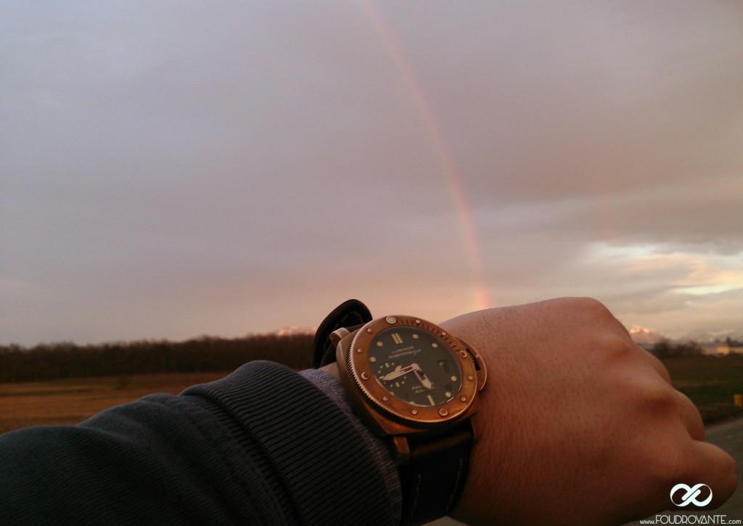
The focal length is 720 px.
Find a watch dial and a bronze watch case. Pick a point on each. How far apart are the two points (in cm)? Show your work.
Watch dial: at (415, 366), depth: about 24.4 cm
Bronze watch case: at (392, 405), depth: about 22.0 cm
Gap in the image plane: about 1.2 cm
Depth gap = 24.4 - 22.0 = 2.4 cm
Distance = sqrt(gap in the image plane^2 + depth gap^2) = sqrt(1.2^2 + 2.4^2) = 2.7 cm
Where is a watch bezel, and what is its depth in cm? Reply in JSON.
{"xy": [395, 403], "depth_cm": 22.2}
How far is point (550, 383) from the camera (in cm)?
23.7
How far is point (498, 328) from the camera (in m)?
0.264
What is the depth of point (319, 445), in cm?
19.7
